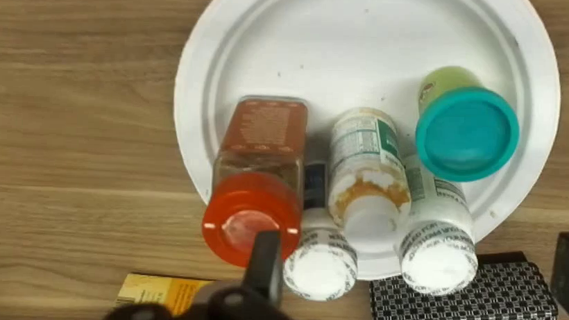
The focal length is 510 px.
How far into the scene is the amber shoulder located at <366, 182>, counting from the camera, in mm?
Depth: 247 mm.
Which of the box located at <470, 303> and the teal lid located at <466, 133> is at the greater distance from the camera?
Probably the box.
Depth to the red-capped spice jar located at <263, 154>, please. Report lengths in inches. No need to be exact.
The camera is 10 in from the red-capped spice jar located at <263, 154>.
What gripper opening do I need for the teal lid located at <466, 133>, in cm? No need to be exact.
It measures about 5 cm.
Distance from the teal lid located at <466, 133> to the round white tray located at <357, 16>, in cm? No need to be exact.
Looks like 9 cm.
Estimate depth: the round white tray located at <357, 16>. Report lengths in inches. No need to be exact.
It's roughly 11 in from the lens.
